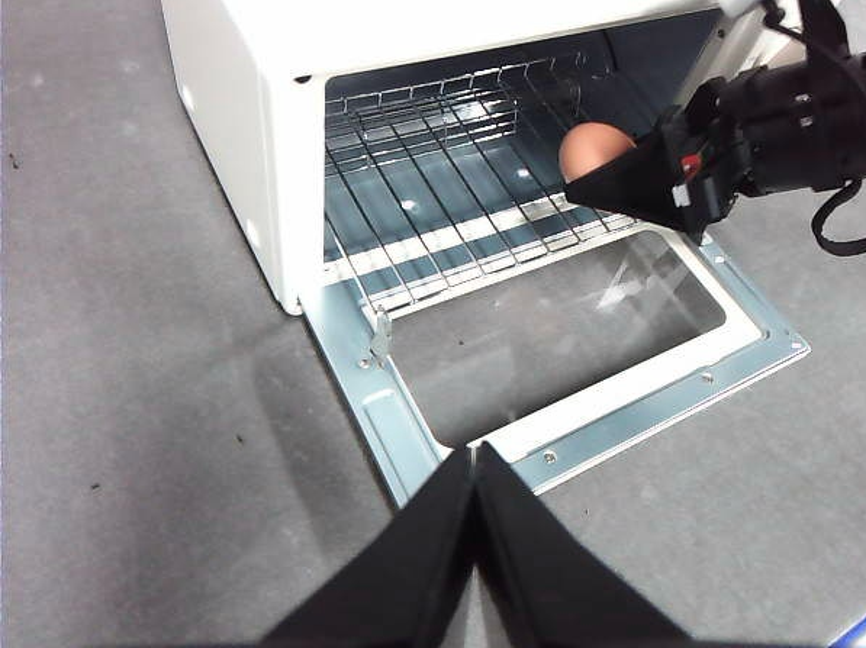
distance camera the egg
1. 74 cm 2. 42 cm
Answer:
2
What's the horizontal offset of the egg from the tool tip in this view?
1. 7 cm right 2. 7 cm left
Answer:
1
